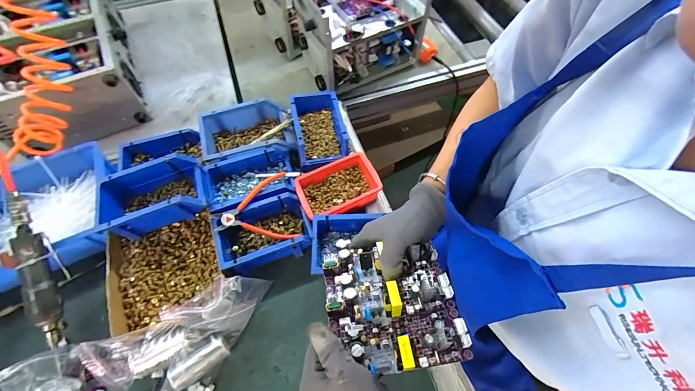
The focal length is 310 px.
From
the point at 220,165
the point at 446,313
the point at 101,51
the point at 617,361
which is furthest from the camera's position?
the point at 101,51

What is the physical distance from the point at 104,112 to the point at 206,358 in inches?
23.41

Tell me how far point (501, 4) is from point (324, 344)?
1.56 m

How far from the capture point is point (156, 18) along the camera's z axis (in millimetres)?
956

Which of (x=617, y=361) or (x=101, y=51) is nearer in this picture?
(x=617, y=361)

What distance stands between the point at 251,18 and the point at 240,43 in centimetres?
17.3

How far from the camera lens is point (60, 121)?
23.41 inches

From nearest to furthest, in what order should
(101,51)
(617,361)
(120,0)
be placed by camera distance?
1. (617,361)
2. (101,51)
3. (120,0)

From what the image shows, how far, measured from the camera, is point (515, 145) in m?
0.30

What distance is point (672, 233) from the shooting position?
161 mm

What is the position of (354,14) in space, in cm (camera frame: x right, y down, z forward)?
(1.7, -41.5, 70.5)

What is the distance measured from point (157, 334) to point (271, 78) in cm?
64.9

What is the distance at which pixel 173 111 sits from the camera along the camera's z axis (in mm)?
773

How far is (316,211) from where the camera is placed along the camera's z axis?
0.59 meters

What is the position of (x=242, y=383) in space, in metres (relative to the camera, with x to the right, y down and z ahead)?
(-0.162, 0.289, 0.473)

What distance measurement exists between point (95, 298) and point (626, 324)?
71.5cm

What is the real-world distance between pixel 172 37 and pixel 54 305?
0.79 m

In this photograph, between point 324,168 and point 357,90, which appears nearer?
point 324,168

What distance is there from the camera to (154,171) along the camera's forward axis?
0.54 metres

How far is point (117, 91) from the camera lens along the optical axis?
26.51 inches

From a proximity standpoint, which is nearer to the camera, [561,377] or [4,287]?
[561,377]

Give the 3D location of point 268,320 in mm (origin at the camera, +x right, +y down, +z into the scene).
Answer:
(-131, 206, 509)

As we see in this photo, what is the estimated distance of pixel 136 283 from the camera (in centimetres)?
50.8
